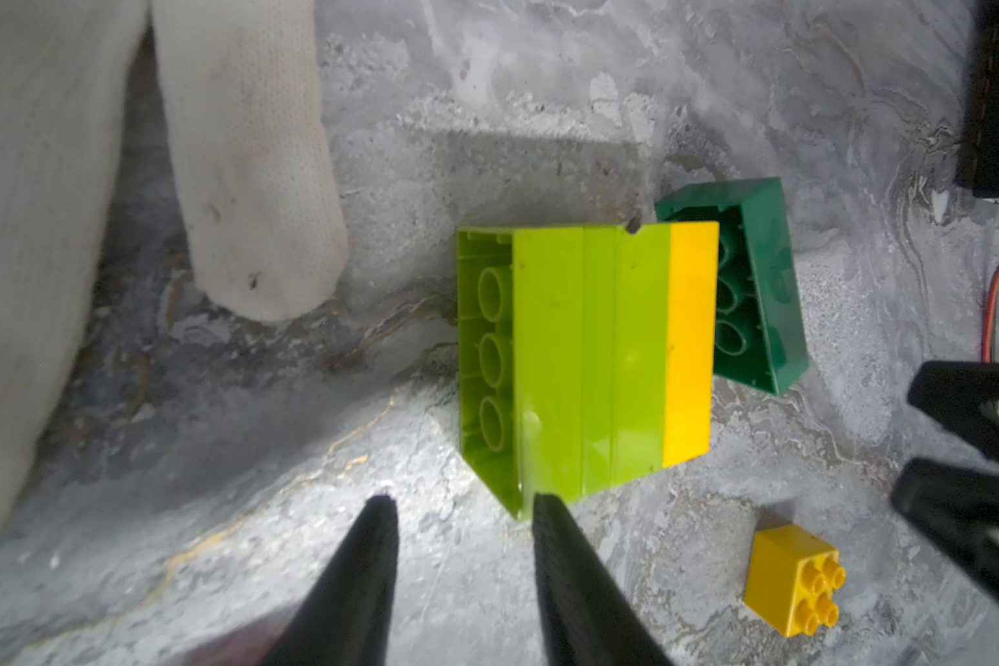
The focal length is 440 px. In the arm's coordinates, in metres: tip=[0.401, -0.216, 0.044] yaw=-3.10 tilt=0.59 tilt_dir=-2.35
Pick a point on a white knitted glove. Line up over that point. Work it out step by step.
White knitted glove: pixel (6, 0)
Spot straight below the gripper: (419, 458)
Error right in the picture: about -0.076 m
Error up in the picture: about 0.095 m
Picture right, in the arm's axes = (cos(yaw), sin(yaw)) = (cos(-3.10), sin(-3.10)) = (-0.999, -0.042)
Picture up, in the arm's axes = (-sin(yaw), cos(yaw)) = (0.042, -0.999)
Move = error right * picture right + error up * picture up = -0.076 * (-0.999, -0.042) + 0.095 * (0.042, -0.999) = (0.080, -0.092) m
Target = tip + move = (0.401, -0.216) + (0.080, -0.092) = (0.481, -0.308) m
Length of the move = sqrt(0.080^2 + (-0.092)^2) = 0.122 m
Lined up to begin with (within 0.02 m)? 0.122 >= 0.02, so no
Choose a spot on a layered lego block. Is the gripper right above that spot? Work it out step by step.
Layered lego block: pixel (588, 306)
Spot straight below the gripper: (419, 458)
Error right in the picture: about 0.026 m
Error up in the picture: about 0.044 m
Picture right, in the arm's axes = (cos(yaw), sin(yaw)) = (cos(-3.10), sin(-3.10)) = (-0.999, -0.042)
Picture up, in the arm's axes = (-sin(yaw), cos(yaw)) = (0.042, -0.999)
Move = error right * picture right + error up * picture up = 0.026 * (-0.999, -0.042) + 0.044 * (0.042, -0.999) = (-0.024, -0.045) m
Target = tip + move = (0.401, -0.216) + (-0.024, -0.045) = (0.377, -0.261) m
Length of the move = sqrt((-0.024)^2 + (-0.045)^2) = 0.051 m
Lined up (within 0.02 m)? 0.051 >= 0.02, so no
